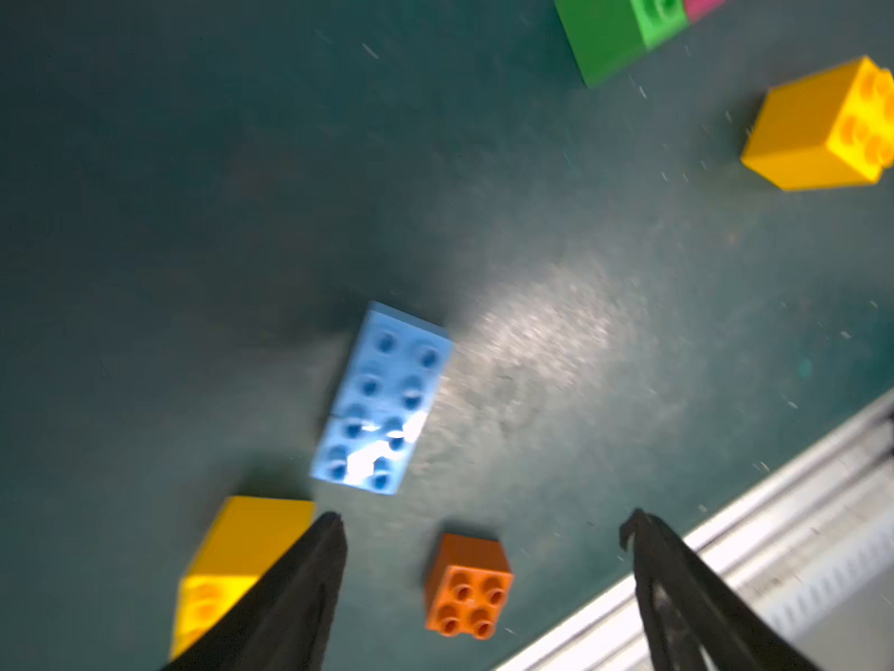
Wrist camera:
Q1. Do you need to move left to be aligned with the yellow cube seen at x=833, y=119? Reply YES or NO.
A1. NO

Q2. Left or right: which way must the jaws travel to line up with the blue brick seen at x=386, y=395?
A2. left

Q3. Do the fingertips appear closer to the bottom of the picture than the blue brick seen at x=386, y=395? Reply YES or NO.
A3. YES

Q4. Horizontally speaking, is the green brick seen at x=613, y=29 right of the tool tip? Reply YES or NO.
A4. YES

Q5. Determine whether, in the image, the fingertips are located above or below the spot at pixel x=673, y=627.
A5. above

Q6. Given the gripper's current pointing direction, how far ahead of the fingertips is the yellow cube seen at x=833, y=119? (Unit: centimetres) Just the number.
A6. 9.4

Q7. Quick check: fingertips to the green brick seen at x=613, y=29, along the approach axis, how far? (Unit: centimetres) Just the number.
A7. 8.8

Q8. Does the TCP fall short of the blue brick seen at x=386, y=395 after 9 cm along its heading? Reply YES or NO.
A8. NO

